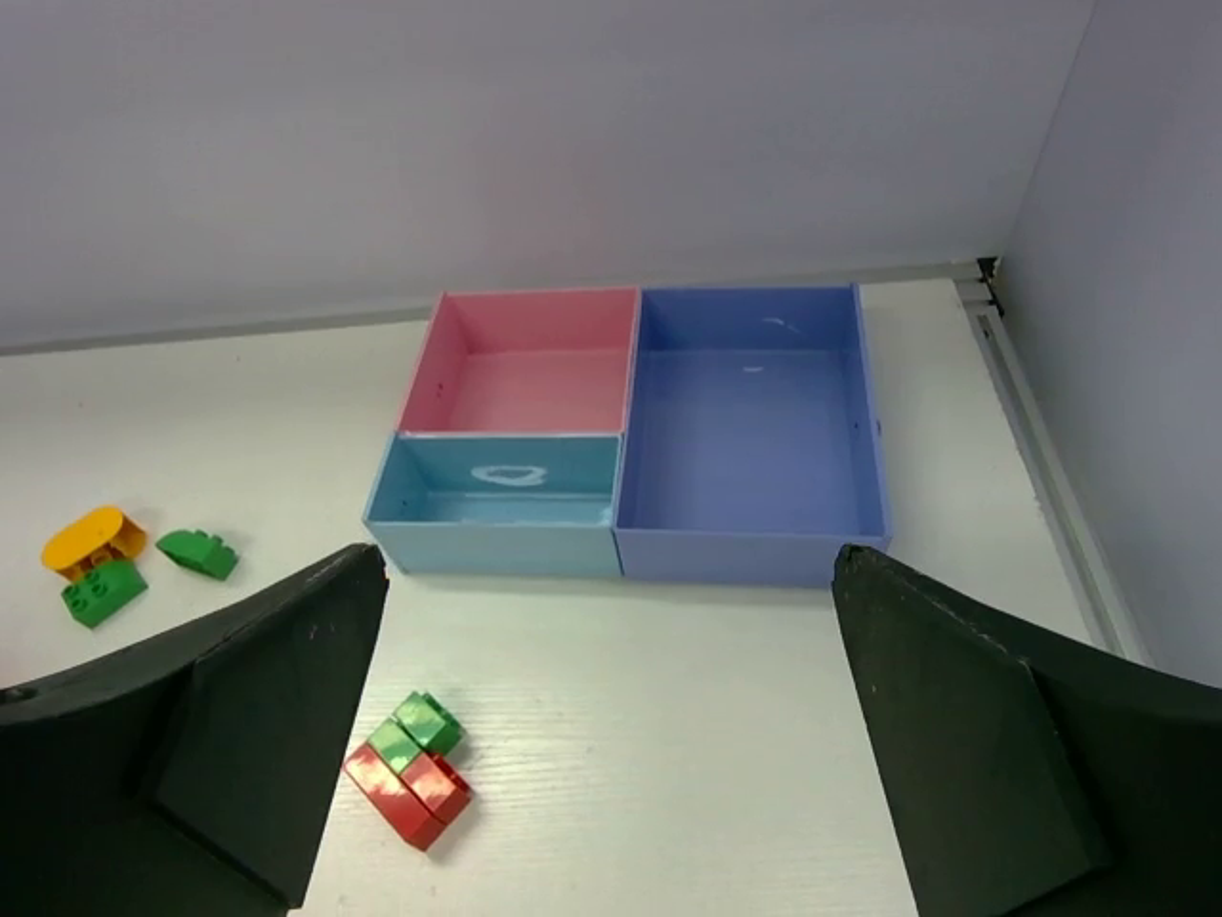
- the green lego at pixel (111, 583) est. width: 3.4 centimetres
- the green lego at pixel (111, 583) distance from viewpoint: 55.2 centimetres
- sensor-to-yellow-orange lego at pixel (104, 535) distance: 56.4 centimetres
